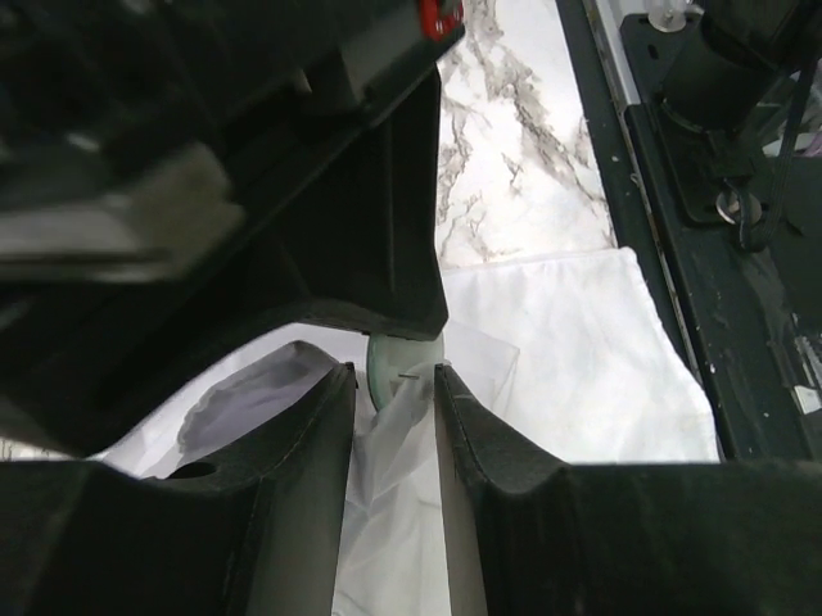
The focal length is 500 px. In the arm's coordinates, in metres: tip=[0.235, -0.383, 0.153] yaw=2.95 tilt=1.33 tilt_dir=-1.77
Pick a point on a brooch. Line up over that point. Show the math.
Brooch: at (385, 366)
Going straight down, the gripper lands at: (392, 377)
Gap right in the picture ≈ -0.002 m
Gap up in the picture ≈ 0.000 m
Picture right, in the arm's axes = (cos(yaw), sin(yaw)) = (cos(2.95), sin(2.95)) = (-0.982, 0.190)
Picture up, in the arm's axes = (-sin(yaw), cos(yaw)) = (-0.190, -0.982)
Move = gap right × picture right + gap up × picture up = -0.002 × (-0.982, 0.190) + 0.000 × (-0.190, -0.982) = (0.002, 0.000) m
Goal = tip + move = (0.235, -0.383) + (0.002, 0.000) = (0.237, -0.383) m
Distance to move = √(0.002² + 0.000²) = 0.002 m
Lined up before the move (within 0.02 m)? 0.002 < 0.02, so yes
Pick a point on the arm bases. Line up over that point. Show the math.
Arm bases: at (732, 116)
Going straight down, the gripper lands at: (392, 377)
Gap right in the picture ≈ 0.222 m
Gap up in the picture ≈ 0.216 m
Picture right, in the arm's axes = (cos(yaw), sin(yaw)) = (cos(2.95), sin(2.95)) = (-0.982, 0.190)
Picture up, in the arm's axes = (-sin(yaw), cos(yaw)) = (-0.190, -0.982)
Move = gap right × picture right + gap up × picture up = 0.222 × (-0.982, 0.190) + 0.216 × (-0.190, -0.982) = (-0.259, -0.170) m
Goal = tip + move = (0.235, -0.383) + (-0.259, -0.170) = (-0.024, -0.553) m
Distance to move = √((-0.259)² + (-0.170)²) = 0.310 m
Lined up before the move (within 0.02 m)? 0.310 ≥ 0.02, so no
